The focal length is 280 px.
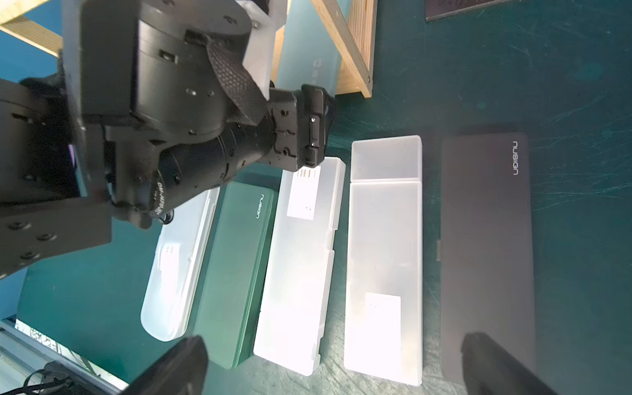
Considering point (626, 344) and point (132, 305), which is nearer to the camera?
point (626, 344)

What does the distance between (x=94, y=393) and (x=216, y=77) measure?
0.527m

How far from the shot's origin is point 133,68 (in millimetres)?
121

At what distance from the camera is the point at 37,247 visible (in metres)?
0.125

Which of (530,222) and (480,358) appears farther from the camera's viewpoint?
(530,222)

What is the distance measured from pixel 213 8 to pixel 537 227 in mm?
282

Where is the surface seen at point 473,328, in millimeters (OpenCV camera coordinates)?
(133, 102, 224)

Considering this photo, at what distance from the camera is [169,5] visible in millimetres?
118

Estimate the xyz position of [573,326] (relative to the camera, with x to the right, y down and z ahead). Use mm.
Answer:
(206, 97, 211)

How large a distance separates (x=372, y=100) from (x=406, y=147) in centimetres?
8.0

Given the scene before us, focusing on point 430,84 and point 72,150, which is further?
point 430,84

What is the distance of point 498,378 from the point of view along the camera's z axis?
0.075 meters

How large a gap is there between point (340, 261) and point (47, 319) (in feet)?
1.927

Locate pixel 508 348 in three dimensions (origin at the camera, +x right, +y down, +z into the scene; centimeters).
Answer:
(15.4, 11.2, 21.2)

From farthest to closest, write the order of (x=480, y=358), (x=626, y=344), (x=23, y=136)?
(x=626, y=344), (x=23, y=136), (x=480, y=358)

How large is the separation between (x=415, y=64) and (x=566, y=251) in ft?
0.727

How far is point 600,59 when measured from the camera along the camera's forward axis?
0.763 ft

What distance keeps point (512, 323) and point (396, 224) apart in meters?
0.118

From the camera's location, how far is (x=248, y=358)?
33.4 cm

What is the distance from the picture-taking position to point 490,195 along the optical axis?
234 mm

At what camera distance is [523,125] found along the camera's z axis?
0.250m

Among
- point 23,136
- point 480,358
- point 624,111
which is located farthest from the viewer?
point 624,111

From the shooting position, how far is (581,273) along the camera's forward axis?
21.4cm
